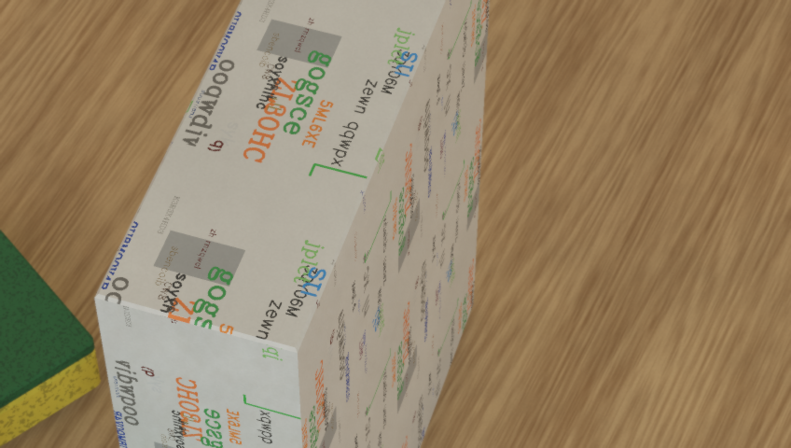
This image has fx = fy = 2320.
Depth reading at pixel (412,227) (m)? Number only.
0.644
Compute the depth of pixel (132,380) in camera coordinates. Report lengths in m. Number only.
0.573
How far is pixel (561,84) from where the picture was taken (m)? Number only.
0.854
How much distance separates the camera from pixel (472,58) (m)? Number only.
0.669
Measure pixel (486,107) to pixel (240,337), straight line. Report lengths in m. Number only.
0.320
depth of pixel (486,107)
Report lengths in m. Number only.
0.847
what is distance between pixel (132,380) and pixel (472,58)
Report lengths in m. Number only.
0.155
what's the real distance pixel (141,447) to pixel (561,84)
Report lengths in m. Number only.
0.305
